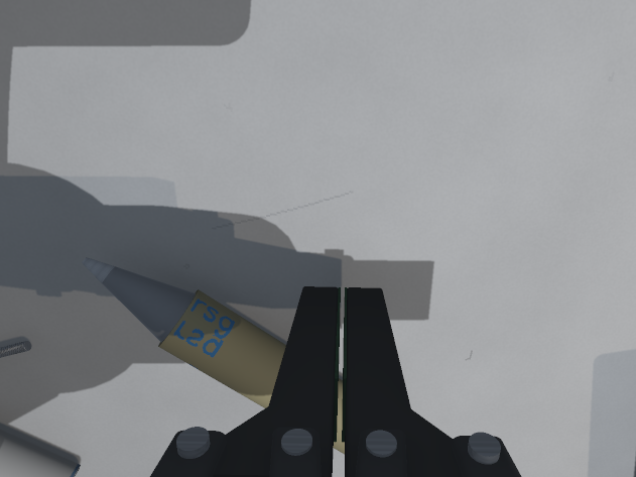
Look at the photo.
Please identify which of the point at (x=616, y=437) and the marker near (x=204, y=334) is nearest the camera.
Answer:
the marker near (x=204, y=334)
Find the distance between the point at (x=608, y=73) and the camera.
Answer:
about 108 millimeters
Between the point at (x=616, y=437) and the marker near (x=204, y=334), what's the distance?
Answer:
about 141 millimeters
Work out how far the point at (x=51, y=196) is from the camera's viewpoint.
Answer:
about 124 millimeters
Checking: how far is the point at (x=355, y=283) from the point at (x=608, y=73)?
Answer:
about 84 millimeters
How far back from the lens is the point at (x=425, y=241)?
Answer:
about 126 millimeters
